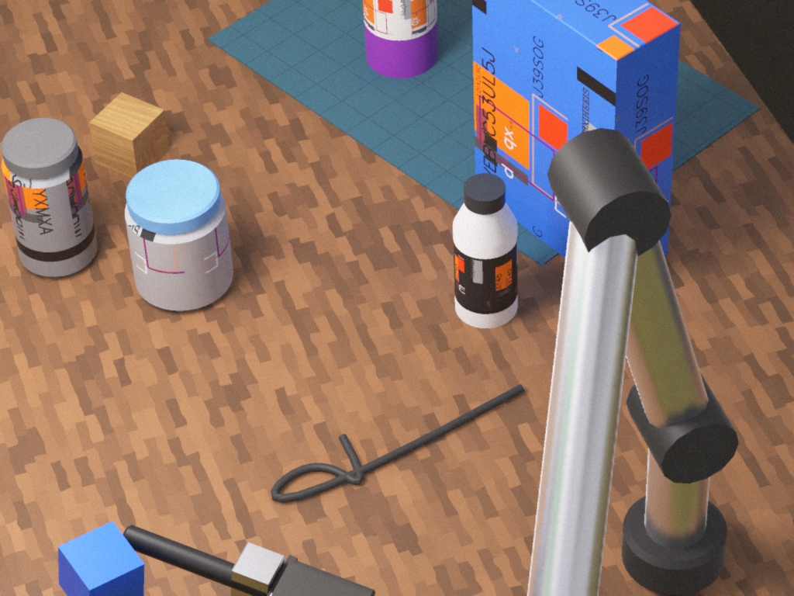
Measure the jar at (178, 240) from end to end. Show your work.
Physical span ≈ 11.3 cm
Edges: (169, 160), (186, 310)
Apparent span = sqrt((186 - 169)^2 + (310 - 160)^2) = 151 px
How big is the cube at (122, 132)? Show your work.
Physical span ≈ 6.7 cm
Edges: (92, 120), (167, 152)
Apparent span = sqrt((167 - 92)^2 + (152 - 120)^2) = 82 px
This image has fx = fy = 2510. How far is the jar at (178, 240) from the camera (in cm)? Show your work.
Depth = focal length * physical span / apparent span = 2510 * 11.3 / 151 = 187.8 cm
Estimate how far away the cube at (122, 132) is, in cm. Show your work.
Depth = focal length * physical span / apparent span = 2510 * 6.7 / 82 = 205.1 cm
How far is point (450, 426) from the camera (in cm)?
178.7
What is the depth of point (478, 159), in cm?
194.1
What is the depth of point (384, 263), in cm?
191.5
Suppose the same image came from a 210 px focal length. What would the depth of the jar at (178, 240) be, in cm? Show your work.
Depth = focal length * physical span / apparent span = 210 * 11.3 / 151 = 15.7 cm
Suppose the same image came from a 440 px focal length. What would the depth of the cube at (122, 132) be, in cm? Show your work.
Depth = focal length * physical span / apparent span = 440 * 6.7 / 82 = 36.0 cm
